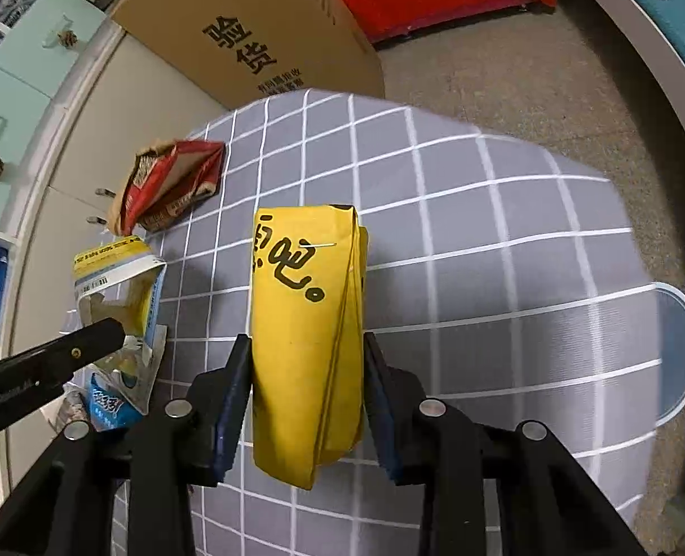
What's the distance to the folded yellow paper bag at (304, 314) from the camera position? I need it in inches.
4.3 inches
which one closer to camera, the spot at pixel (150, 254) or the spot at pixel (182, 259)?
The spot at pixel (150, 254)
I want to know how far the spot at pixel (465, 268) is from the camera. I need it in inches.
6.3 inches
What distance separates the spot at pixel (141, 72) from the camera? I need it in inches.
28.1 inches
